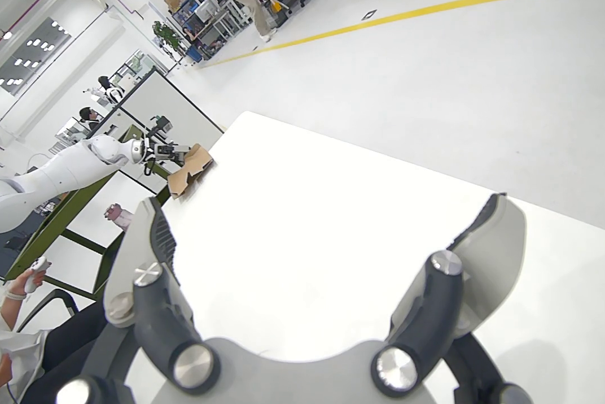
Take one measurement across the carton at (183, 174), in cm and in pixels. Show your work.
Real span ≈ 15.6 cm
Endpoints: (169, 190), (206, 150)
Span in pixels = sqrt((206 - 169)^2 + (190 - 150)^2) = 54 px
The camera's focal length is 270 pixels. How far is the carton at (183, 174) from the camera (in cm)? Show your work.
Depth = focal length * real span / span in pixels = 270 * 15.6 / 54 = 78.0 cm
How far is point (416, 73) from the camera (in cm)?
150.5
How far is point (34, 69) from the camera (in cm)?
461.5
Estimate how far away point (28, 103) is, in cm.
435.4
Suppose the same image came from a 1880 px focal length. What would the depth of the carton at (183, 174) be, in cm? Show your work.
Depth = focal length * real span / span in pixels = 1880 * 15.6 / 54 = 543.1 cm
